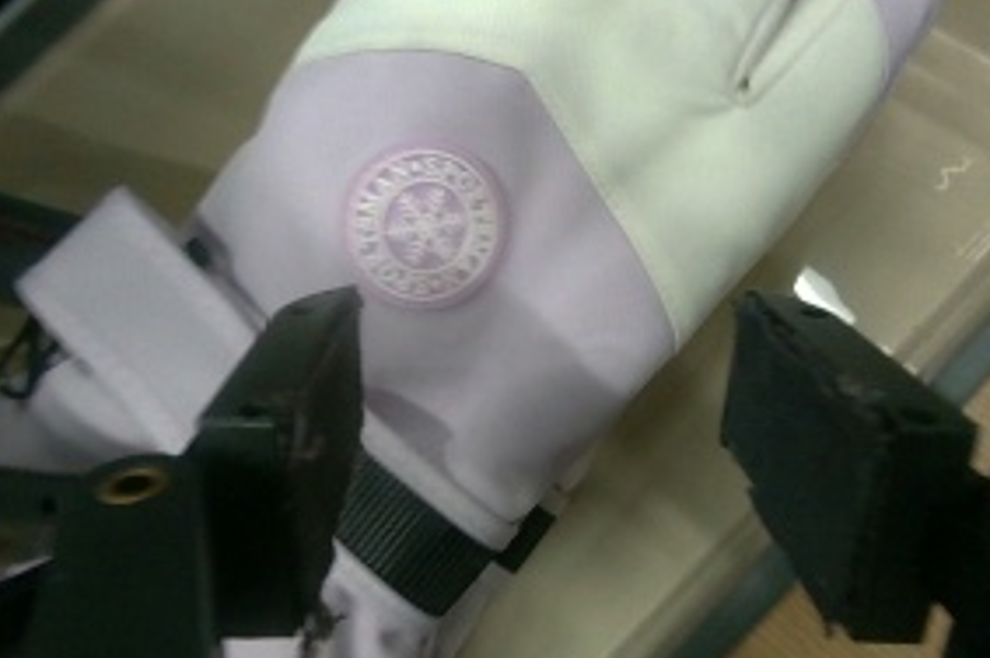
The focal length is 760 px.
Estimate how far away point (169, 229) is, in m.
0.146
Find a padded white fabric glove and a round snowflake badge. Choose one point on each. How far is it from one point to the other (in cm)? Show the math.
Padded white fabric glove: at (582, 89), depth ≈ 13.7 cm
Round snowflake badge: at (425, 197), depth ≈ 13.5 cm
Difference in the image plane ≈ 3.5 cm
Depth difference = 13.7 - 13.5 = 0.2 cm
Distance = √(difference in the image plane² + depth difference²) = √(3.5² + 0.2²) = 3.5 cm
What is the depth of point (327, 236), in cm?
13.6
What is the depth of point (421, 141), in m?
0.135
